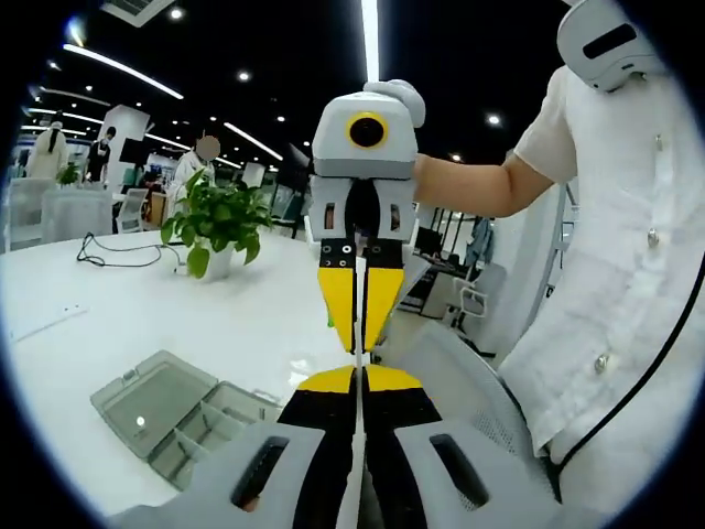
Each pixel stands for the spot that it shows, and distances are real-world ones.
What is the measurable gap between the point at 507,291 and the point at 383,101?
2391 mm

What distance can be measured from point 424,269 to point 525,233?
1469 mm

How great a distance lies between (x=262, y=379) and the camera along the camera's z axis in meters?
0.31

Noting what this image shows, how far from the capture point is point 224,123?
3.65m

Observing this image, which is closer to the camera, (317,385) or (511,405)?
(317,385)

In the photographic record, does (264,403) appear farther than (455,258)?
No

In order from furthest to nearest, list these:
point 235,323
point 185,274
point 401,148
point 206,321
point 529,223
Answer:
point 529,223
point 185,274
point 235,323
point 206,321
point 401,148

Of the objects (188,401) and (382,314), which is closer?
(382,314)

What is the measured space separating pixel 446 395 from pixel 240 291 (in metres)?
0.57

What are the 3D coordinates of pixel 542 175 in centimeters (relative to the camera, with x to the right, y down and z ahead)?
(28.2, -13.3, 25.1)

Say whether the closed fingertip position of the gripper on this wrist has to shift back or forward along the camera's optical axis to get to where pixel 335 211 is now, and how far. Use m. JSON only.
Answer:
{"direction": "forward", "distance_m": 0.039}

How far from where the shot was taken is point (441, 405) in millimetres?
232

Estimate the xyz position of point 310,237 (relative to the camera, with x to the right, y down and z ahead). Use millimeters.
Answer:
(-30, -16, 146)

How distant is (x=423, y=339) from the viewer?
0.35 metres

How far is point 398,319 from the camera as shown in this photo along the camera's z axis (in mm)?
2604

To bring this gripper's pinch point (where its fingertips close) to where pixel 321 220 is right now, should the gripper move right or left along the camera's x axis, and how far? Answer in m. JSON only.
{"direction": "left", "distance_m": 0.027}

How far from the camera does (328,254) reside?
137 millimetres

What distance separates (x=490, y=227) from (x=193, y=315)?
2972mm

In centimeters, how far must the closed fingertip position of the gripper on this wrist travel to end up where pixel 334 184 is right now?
13.0

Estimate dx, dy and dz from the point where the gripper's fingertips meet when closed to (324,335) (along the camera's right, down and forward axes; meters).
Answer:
(-0.078, 0.106, 0.390)

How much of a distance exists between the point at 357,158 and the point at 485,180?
0.758 feet

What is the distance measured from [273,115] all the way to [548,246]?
4.75m

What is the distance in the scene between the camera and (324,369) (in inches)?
15.04

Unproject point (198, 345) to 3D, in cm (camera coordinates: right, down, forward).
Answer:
(-27.6, 14.4, 31.7)

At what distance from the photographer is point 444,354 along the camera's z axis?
0.950 feet

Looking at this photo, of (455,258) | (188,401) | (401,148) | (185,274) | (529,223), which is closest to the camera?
(401,148)

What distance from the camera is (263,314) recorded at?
0.51m
